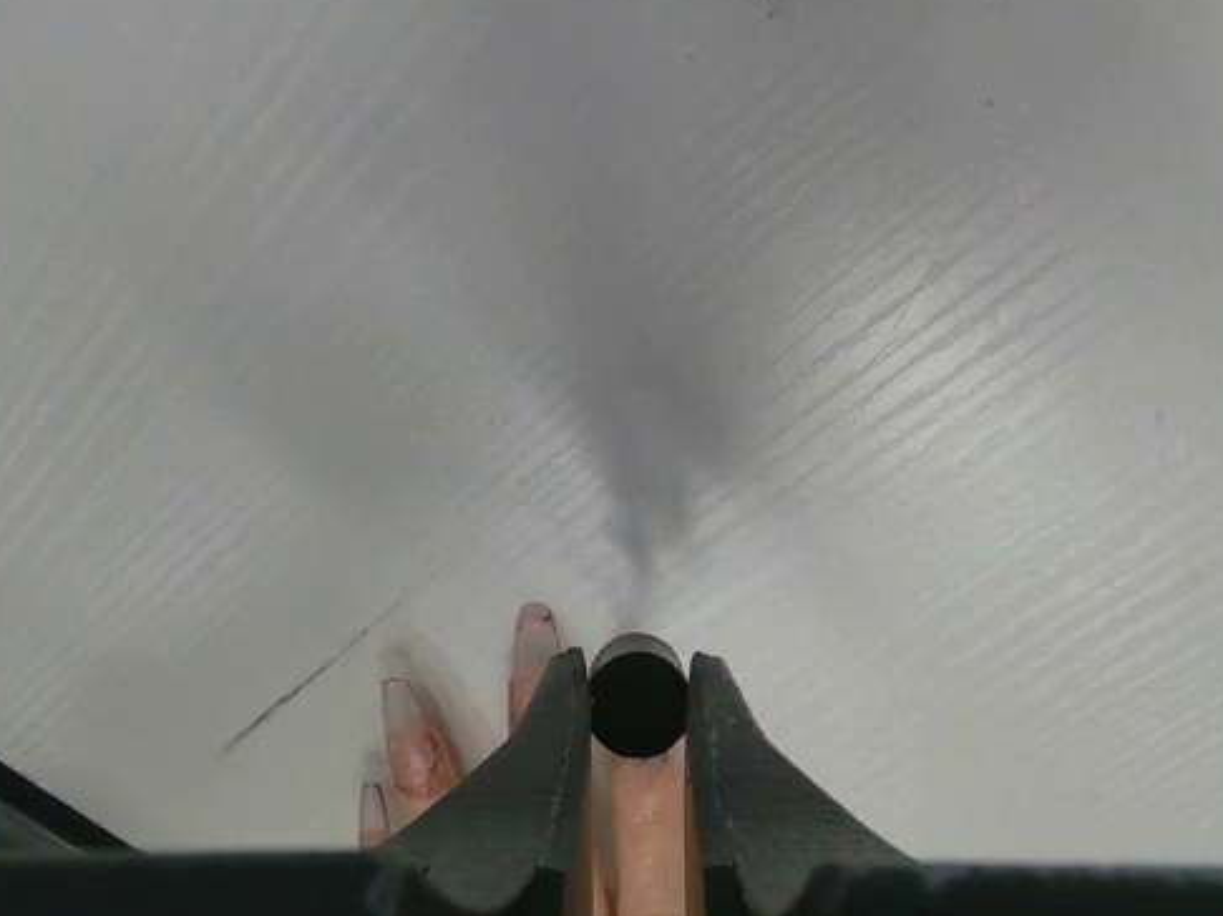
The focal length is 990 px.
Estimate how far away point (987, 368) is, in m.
0.151
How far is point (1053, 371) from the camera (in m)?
0.151
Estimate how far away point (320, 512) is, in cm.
17.3
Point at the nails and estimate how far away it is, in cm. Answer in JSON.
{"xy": [534, 622], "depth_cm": 18.0}
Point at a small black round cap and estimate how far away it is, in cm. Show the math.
Location: (640, 698)
Endpoints: (590, 695), (685, 695)
Size in pixels = 685 - 590 = 95 px
True size ~ 1.2 cm
Depth = focal length * true size / size in pixels = 990 * 1.2 / 95 = 12.5 cm
